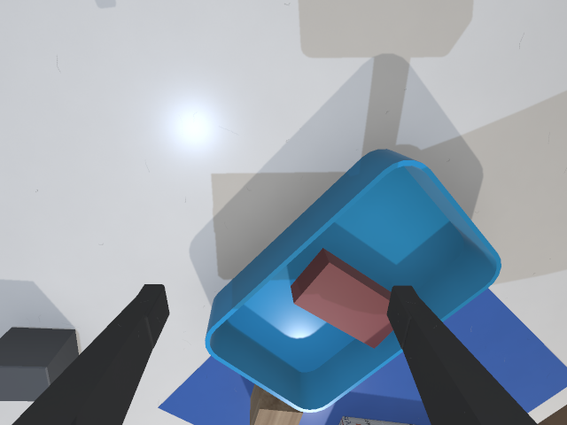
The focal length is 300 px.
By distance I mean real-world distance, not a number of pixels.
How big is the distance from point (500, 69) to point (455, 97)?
0.031 m

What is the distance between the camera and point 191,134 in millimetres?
190

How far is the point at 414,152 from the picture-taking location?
0.207 m

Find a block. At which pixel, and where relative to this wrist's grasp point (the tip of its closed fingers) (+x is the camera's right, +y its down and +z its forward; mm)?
(271, 410), offset (-7, 116, 104)

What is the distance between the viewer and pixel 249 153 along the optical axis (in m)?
0.198

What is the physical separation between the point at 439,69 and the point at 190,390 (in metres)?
0.317

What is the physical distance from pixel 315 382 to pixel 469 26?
281mm

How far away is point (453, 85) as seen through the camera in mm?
193

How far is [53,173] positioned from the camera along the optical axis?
0.191 meters

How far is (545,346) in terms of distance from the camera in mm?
289

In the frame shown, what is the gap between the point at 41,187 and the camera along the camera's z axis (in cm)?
19.4

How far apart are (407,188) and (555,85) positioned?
0.115 metres

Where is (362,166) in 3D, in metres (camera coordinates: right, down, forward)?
(0.051, -0.030, 0.195)

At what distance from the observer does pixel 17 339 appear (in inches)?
8.63

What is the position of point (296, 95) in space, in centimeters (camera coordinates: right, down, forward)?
(0.8, -7.3, 18.7)

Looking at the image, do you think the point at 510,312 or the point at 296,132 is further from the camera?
the point at 510,312

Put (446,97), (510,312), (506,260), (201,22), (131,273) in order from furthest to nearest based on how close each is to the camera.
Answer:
(510,312), (506,260), (131,273), (446,97), (201,22)

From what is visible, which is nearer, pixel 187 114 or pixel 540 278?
pixel 187 114

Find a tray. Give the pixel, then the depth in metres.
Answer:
(373, 243), 0.227 metres
